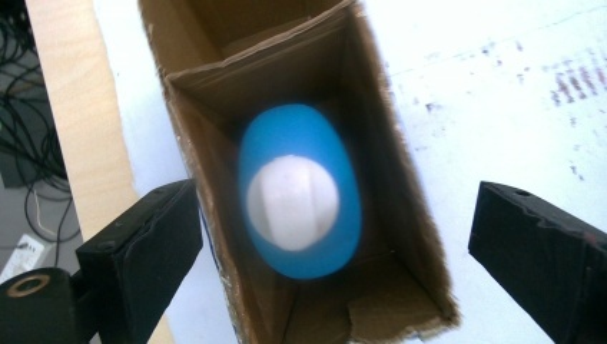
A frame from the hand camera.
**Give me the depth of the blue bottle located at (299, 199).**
approximately 11.1 centimetres

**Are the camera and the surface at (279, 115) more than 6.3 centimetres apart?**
yep

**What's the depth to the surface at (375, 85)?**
approximately 14.4 centimetres

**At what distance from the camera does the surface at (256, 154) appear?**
approximately 12.9 centimetres

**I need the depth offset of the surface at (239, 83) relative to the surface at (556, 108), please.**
approximately -11.8 centimetres

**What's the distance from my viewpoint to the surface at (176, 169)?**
approximately 31.8 centimetres

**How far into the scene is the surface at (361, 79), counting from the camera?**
approximately 16.9 centimetres

